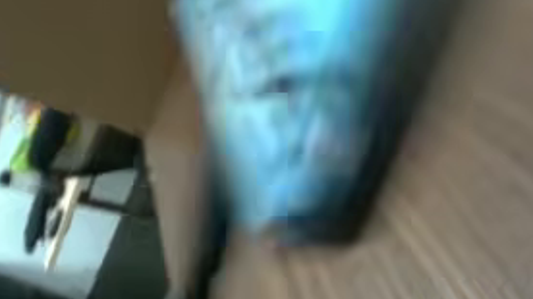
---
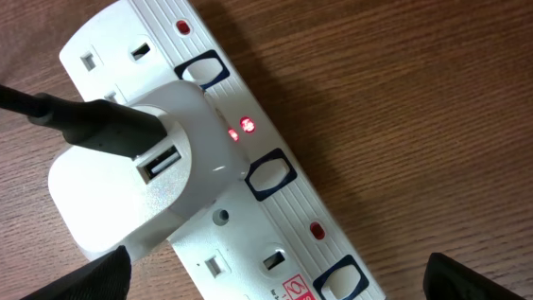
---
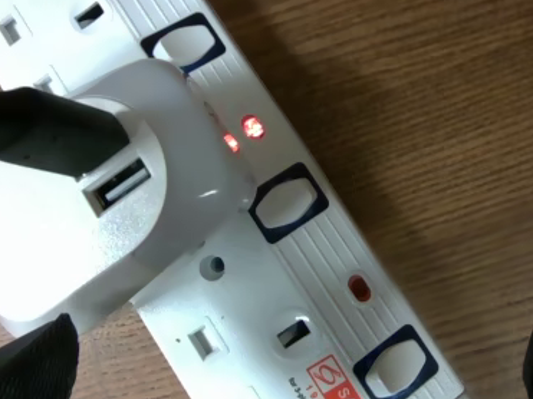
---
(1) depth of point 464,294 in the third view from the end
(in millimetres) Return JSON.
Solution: {"value_mm": 294}
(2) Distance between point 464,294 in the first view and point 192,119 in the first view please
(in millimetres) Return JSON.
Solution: {"value_mm": 486}
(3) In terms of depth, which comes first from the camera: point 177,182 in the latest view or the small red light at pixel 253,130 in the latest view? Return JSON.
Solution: {"value": "point 177,182 in the latest view"}
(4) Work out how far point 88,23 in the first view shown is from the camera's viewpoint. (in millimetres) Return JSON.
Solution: {"value_mm": 797}
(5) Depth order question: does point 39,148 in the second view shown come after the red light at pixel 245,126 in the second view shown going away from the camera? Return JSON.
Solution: {"value": true}
